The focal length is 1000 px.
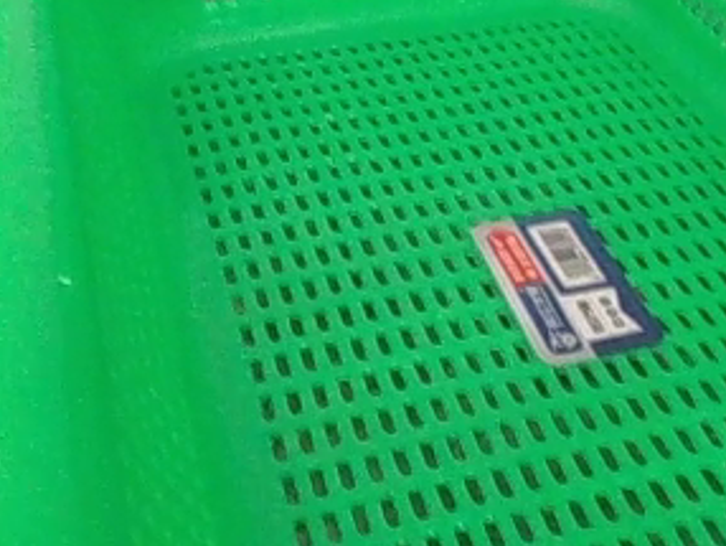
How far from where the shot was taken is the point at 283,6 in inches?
13.80

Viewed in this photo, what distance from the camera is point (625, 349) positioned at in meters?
0.25

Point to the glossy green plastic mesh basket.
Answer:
(46, 146)

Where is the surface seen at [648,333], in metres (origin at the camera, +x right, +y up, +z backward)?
(0.073, -0.015, -0.257)

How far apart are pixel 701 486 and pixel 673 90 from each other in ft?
0.52

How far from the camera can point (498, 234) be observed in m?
0.28

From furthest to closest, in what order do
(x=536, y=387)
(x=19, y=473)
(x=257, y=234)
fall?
(x=257, y=234), (x=536, y=387), (x=19, y=473)

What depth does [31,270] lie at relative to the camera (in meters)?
0.15

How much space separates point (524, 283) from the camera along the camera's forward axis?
26.9 centimetres

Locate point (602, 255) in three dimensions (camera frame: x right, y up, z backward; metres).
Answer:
(0.066, 0.005, -0.278)

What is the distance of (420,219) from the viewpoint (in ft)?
0.94

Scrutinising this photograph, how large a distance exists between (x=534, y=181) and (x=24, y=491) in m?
0.21

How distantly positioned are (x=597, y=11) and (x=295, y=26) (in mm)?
112

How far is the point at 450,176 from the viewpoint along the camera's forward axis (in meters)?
0.30

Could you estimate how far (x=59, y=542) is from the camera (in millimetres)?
116

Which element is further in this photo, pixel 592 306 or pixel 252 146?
pixel 252 146

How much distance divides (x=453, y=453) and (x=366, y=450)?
0.02m

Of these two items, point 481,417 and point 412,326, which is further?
point 412,326
